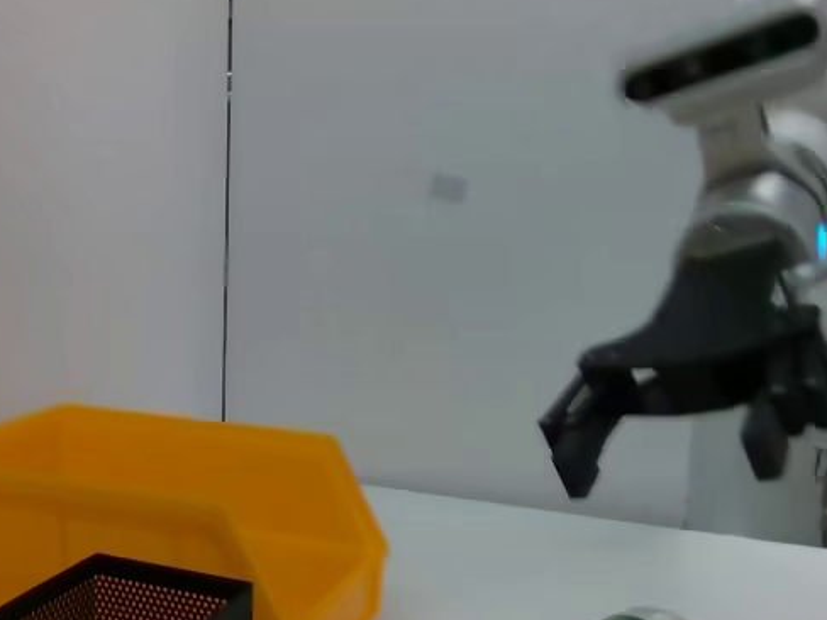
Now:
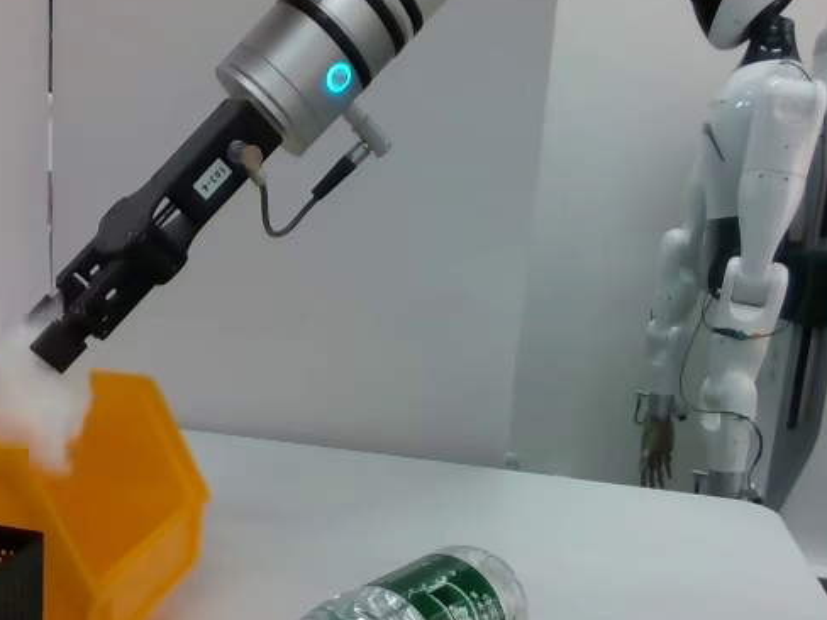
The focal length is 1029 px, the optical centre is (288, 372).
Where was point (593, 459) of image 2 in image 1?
[773, 517]
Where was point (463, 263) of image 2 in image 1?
[635, 319]
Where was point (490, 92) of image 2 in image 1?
[662, 150]
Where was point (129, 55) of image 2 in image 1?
[303, 128]
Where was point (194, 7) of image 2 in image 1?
[365, 81]
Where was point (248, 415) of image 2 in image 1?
[416, 470]
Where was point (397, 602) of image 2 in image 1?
out of view
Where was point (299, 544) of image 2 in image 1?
[474, 600]
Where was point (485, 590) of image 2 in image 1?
out of view
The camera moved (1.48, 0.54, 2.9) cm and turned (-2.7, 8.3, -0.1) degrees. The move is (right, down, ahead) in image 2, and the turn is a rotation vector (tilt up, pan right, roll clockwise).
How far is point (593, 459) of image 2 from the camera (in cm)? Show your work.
In image 1: (773, 517)
Lens distortion: small
With the camera's turn undone = (773, 517) rotated by (2.7, -8.3, 0.1) degrees = (599, 462)
Disparity in x = 599 - 593 = 6 px, too small to triangulate
Estimated depth ≈ 250.0 cm
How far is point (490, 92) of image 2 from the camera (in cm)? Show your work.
In image 1: (662, 150)
Lens distortion: small
With the camera's turn undone = (662, 150) rotated by (2.7, -8.3, 0.1) degrees = (504, 109)
Disparity in y = 109 - 92 = 17 px
Pixels from centre = 109 - 372 = -263 px
Depth = (focal length × move down - pixels from centre × move ahead) / disparity = (1029 × 0.54 - (-263) × 2.9) / 17 = (555.66 - (-762.7)) / 17 = 1318.36 / 17 = 77.6 cm
